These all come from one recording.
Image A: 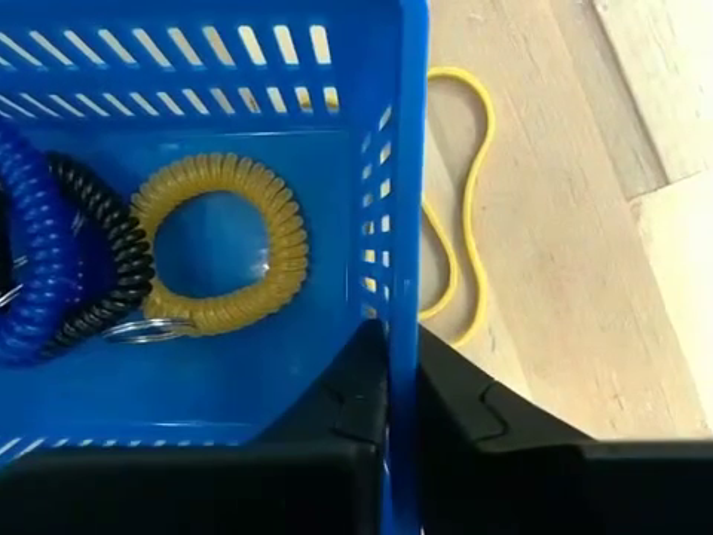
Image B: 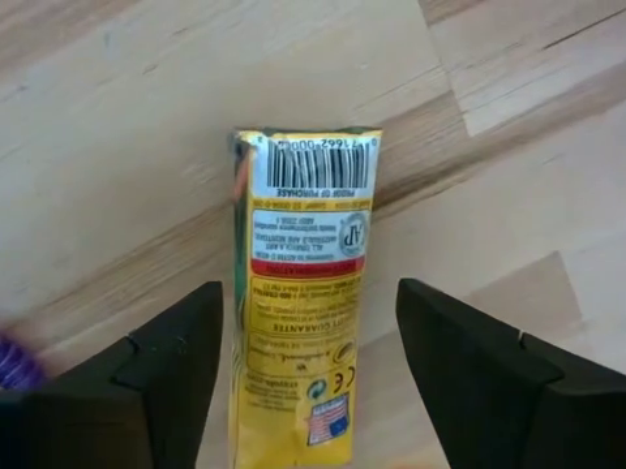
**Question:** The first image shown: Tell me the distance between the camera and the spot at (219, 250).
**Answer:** The spot at (219, 250) lies at roughly 15.1 cm from the camera.

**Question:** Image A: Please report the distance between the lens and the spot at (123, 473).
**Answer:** From where the picture was taken, the spot at (123, 473) is about 3.3 cm away.

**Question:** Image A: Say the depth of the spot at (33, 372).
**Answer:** From where the picture was taken, the spot at (33, 372) is about 15.7 cm away.

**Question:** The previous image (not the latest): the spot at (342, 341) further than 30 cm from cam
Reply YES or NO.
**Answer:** NO.

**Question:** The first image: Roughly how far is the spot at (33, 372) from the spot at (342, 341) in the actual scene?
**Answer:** Between the spot at (33, 372) and the spot at (342, 341), the distance is 10.2 cm.

